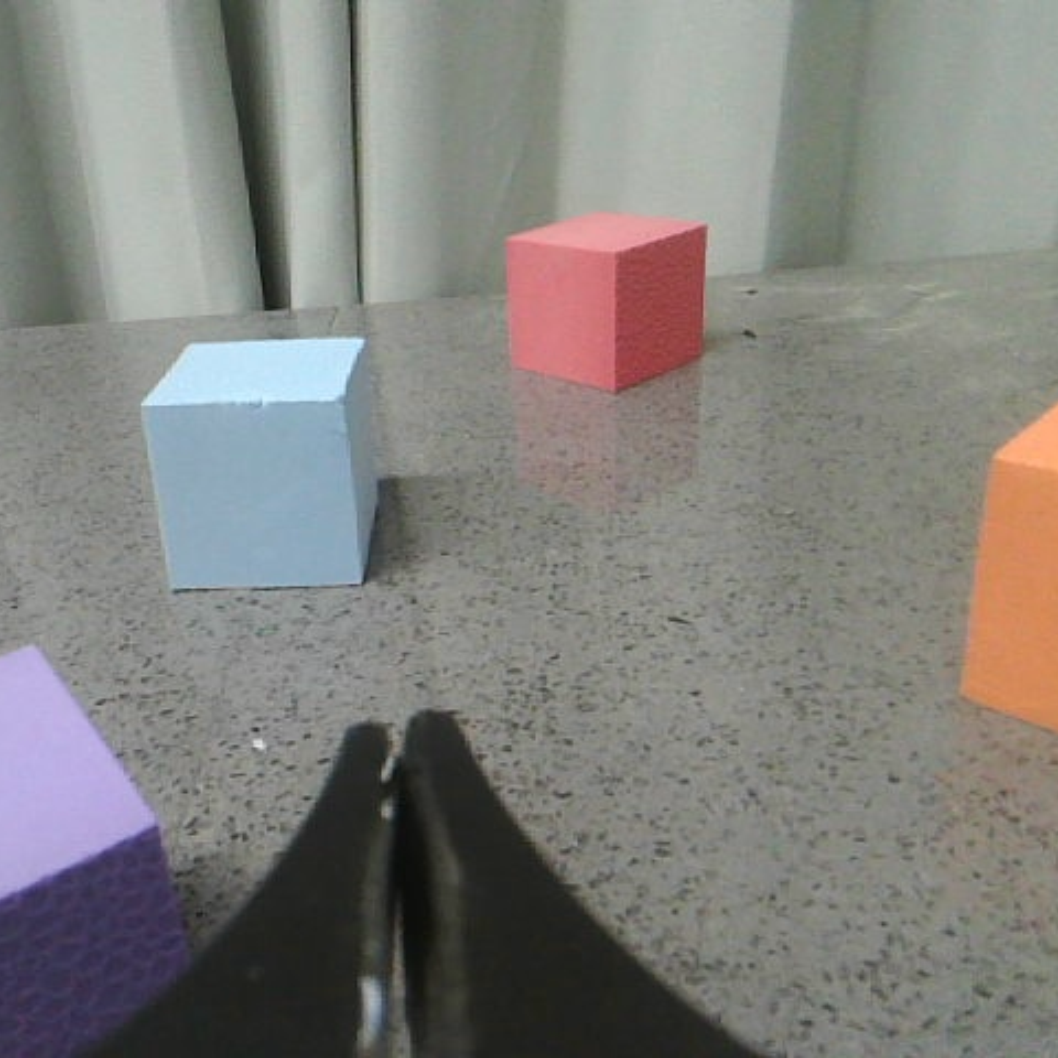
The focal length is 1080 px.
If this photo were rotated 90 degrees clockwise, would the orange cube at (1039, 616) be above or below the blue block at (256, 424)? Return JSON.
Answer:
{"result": "below"}
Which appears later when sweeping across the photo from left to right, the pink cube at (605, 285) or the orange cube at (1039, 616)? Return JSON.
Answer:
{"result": "the orange cube"}
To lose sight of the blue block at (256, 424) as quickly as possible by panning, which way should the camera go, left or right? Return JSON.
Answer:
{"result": "right"}
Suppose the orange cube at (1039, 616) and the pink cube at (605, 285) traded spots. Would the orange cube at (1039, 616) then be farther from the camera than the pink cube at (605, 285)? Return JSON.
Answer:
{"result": "yes"}
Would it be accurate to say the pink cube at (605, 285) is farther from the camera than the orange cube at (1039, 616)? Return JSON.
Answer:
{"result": "yes"}
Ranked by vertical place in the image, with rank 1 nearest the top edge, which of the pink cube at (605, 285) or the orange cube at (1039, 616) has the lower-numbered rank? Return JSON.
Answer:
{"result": "the pink cube"}
